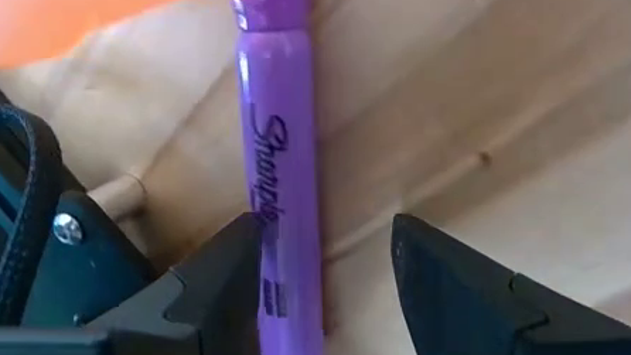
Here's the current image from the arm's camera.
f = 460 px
Measured from the camera, the spot at (x=579, y=289) is 0.108 m away.
The camera is separated from the purple marker @ (x=292, y=317) by 0.119 m.
Along the camera's viewing axis, the spot at (x=477, y=65) is 0.097 m out.
Depth comparison of the spot at (x=395, y=341) and the spot at (x=469, y=338): the farther is the spot at (x=395, y=341).
Measured from the camera, the spot at (x=37, y=224) is 0.098 m away.
In camera coordinates, the spot at (x=23, y=248) has a depth of 0.096 m.
